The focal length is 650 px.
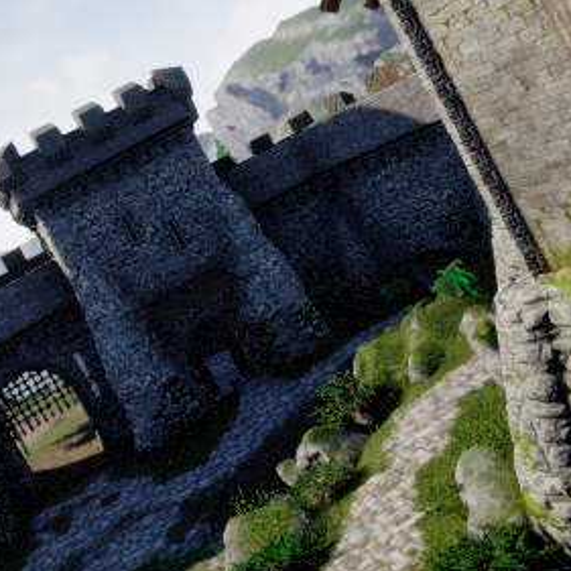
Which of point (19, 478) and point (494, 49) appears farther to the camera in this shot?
point (19, 478)

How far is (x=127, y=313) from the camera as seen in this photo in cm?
3342

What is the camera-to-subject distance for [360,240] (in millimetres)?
39652

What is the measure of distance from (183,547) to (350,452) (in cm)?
736

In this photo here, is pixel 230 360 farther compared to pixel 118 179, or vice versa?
pixel 230 360

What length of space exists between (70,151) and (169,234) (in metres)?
7.02

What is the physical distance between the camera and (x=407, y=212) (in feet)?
125

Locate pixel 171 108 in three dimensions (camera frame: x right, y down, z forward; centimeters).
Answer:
(-632, -969, 3419)

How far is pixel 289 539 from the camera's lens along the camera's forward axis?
1618 centimetres

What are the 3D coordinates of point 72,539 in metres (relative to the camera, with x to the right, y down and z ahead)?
(-9.52, 11.05, 28.31)

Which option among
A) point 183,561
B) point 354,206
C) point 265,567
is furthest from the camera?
point 354,206

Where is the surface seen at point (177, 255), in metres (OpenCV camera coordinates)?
(-6.08, -1.74, 35.06)

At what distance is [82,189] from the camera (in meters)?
32.7

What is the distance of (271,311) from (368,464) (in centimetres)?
1768

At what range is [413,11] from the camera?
392 inches

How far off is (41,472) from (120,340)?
12522 mm

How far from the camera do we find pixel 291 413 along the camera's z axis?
3039 cm

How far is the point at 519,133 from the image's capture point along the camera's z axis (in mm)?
9857

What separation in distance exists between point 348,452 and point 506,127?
12.7m

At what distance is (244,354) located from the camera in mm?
37188

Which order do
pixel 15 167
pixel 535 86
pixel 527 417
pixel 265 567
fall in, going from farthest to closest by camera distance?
pixel 15 167
pixel 265 567
pixel 527 417
pixel 535 86

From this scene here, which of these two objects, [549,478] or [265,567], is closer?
[549,478]

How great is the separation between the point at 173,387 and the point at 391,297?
13276 millimetres
